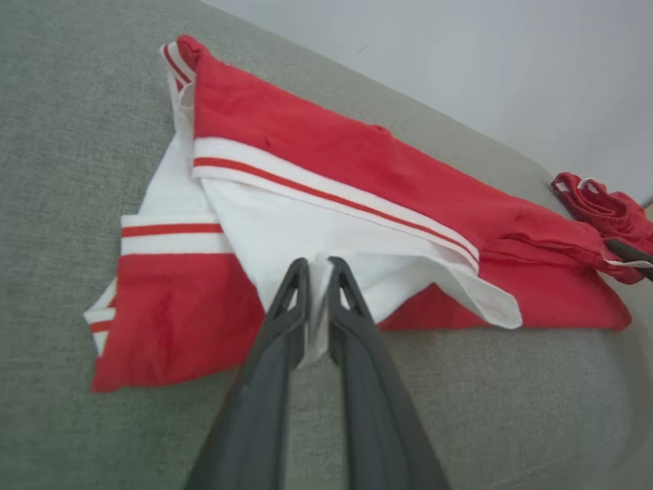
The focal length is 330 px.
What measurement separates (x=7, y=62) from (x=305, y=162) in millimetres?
146

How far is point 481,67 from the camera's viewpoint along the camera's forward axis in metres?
0.669

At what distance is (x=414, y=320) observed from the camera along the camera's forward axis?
179 mm

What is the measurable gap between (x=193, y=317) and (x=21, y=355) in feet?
0.170

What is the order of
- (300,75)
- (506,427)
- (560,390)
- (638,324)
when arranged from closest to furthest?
1. (506,427)
2. (560,390)
3. (300,75)
4. (638,324)

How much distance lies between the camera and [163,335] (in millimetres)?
110

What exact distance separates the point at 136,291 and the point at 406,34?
0.651 metres

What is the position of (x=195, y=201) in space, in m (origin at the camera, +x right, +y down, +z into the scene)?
(-0.053, -0.017, 0.132)

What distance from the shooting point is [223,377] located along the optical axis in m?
0.123

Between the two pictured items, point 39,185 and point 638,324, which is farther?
point 638,324

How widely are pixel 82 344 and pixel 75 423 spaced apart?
2.4 cm

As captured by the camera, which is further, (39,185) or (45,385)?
(39,185)

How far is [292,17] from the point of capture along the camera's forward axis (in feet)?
1.744

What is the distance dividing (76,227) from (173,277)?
4.4cm

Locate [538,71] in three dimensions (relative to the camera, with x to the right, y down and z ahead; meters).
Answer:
(0.440, -0.361, 0.704)

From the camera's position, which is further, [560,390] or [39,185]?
[560,390]

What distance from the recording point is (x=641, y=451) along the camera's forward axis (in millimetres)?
239

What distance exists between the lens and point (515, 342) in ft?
0.717

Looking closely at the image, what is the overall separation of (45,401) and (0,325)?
2.8cm

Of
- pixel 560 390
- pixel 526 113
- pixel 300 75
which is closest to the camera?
pixel 560 390

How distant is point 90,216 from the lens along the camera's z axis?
12.3 cm

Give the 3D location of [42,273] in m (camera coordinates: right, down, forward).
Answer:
(-0.097, 0.010, 0.105)

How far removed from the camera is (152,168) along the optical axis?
0.490 feet
